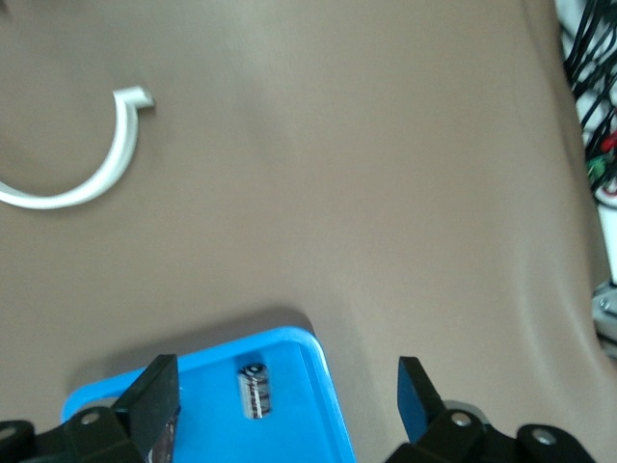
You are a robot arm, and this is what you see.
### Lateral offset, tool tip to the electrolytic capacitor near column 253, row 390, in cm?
left by 4.8 cm

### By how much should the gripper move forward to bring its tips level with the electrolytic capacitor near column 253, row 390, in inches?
7.8 in

